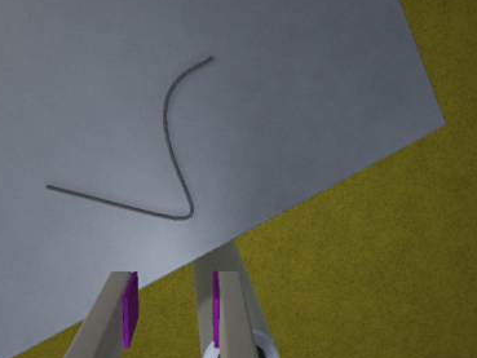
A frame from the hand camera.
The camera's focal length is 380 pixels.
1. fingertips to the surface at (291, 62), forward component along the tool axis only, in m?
Only counting the approach direction, the surface at (291, 62) is forward of the fingertip plane by 0.276 m.
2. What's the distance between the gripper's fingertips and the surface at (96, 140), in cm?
Measured at the fingertips, my distance to the surface at (96, 140) is 28.4 cm.
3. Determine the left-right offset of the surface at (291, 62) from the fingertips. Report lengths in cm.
Centering the tool tip on the surface at (291, 62) calls for a sideways translation of 10.1 cm right.
